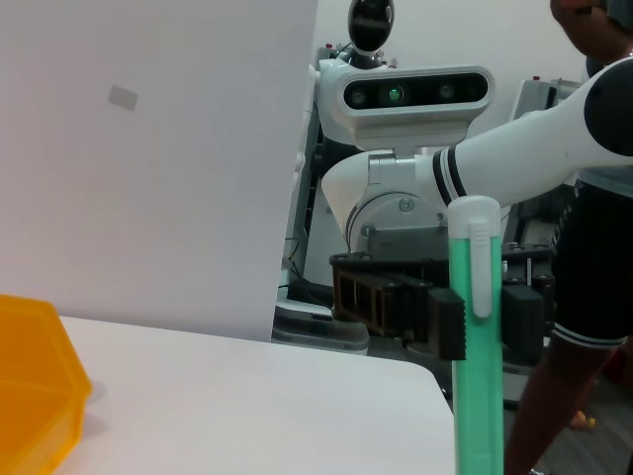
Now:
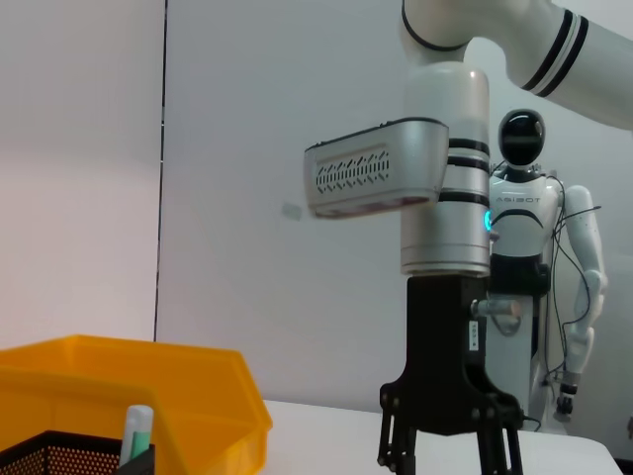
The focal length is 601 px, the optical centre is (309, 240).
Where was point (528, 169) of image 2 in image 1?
[372, 56]
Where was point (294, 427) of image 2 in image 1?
[117, 360]
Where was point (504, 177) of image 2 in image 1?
[349, 61]
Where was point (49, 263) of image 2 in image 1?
out of view
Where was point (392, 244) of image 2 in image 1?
[244, 153]
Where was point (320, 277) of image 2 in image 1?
[157, 183]
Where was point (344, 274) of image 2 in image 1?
[186, 182]
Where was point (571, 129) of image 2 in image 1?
[415, 17]
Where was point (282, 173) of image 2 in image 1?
[113, 47]
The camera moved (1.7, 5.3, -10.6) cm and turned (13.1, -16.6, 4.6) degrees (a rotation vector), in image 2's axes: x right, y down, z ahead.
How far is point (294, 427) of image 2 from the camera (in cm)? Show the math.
Same point in image 1: (117, 360)
Lens distortion: small
Without the rotation = (117, 360) rotated by (-13.1, 16.6, -4.6) degrees = (306, 512)
Disparity in y = 512 - 427 = 85 px
Pixels from centre = 512 - 240 = 272 px
Depth = (focal length × move down - pixels from centre × move ahead) / disparity = (601 × 5.3 - 272 × (-10.6)) / 85 = (3185.3 - (-2883.2)) / 85 = 6068.5 / 85 = 71.4 cm
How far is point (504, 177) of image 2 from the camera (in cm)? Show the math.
Same point in image 1: (349, 61)
Lens distortion: small
Without the rotation = (349, 61) rotated by (-13.1, 16.6, -4.6) degrees = (518, 188)
Disparity in x = 518 - 504 = 14 px
Pixels from centre = 518 - 309 = 209 px
Depth = (focal length × move right - pixels from centre × move ahead) / disparity = (601 × 1.7 - 209 × (-10.6)) / 14 = (1021.7 - (-2215.4)) / 14 = 3237.1 / 14 = 231.2 cm
